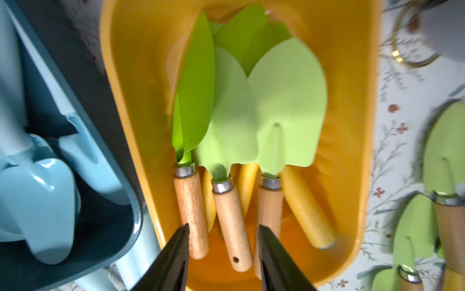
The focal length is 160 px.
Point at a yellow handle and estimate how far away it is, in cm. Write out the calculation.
Location: (312, 219)
Edges: (283, 170), (328, 247)
Size in the image = sqrt((328 - 283)^2 + (247 - 170)^2) = 89 px
Physical size ≈ 7.8 cm
Depth = focal length * physical size / size in the image = 160 * 7.8 / 89 = 14.0 cm
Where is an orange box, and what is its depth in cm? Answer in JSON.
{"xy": [335, 181], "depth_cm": 14.6}
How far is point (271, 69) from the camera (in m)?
0.123
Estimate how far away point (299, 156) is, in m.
0.145
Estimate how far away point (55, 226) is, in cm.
15.0
